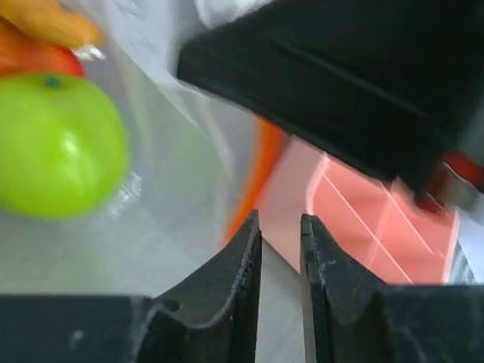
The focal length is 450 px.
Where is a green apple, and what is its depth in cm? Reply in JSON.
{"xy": [44, 135], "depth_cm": 22.0}
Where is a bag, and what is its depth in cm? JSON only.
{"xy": [208, 163], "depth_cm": 40.5}
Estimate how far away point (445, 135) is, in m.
0.110
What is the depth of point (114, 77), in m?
0.353
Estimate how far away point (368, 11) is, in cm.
11.6
